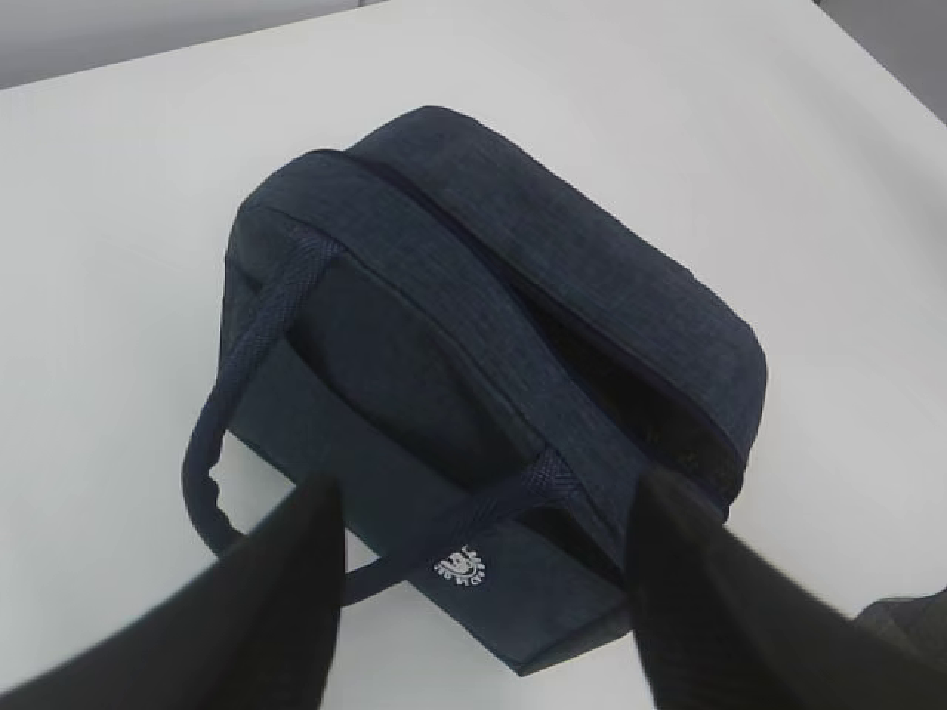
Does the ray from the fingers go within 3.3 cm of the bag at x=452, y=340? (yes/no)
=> yes
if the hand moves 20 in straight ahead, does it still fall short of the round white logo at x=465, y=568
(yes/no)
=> no
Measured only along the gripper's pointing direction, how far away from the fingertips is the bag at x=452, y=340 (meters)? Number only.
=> 0.121
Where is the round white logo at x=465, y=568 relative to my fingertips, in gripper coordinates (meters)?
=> 0.007 left, 0.145 down, 0.167 forward
